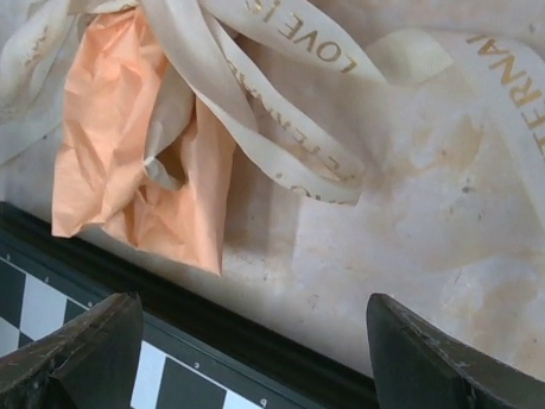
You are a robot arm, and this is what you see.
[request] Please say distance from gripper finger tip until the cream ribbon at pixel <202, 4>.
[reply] 11.5 centimetres
